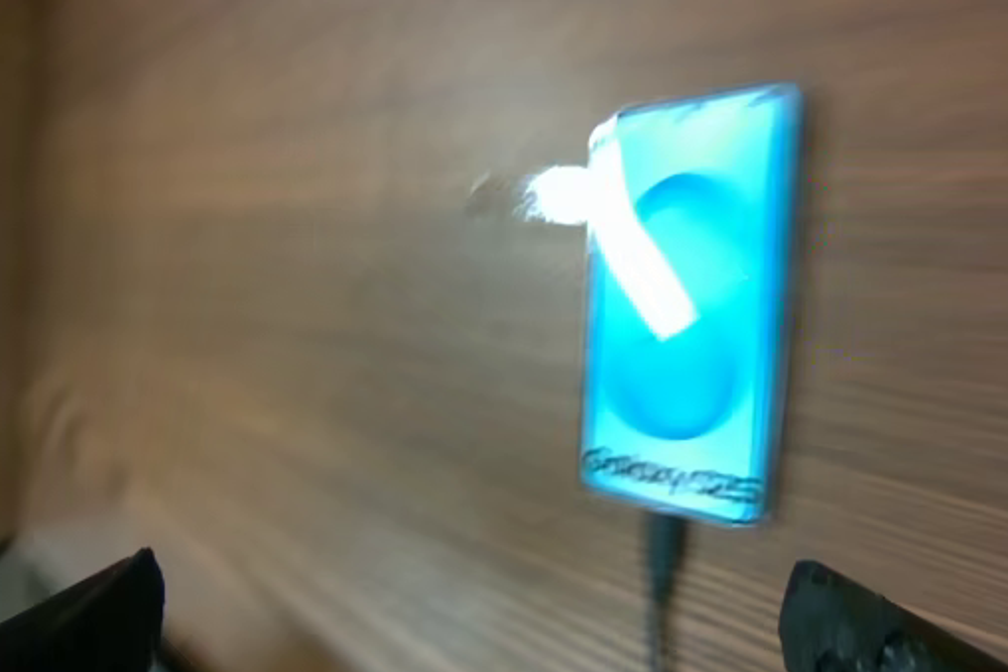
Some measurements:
| approx. length of the phone | 5.7 inches. |
| gripper opening for the phone | 2.8 inches. |
| measured depth of the phone | 8.8 inches. |
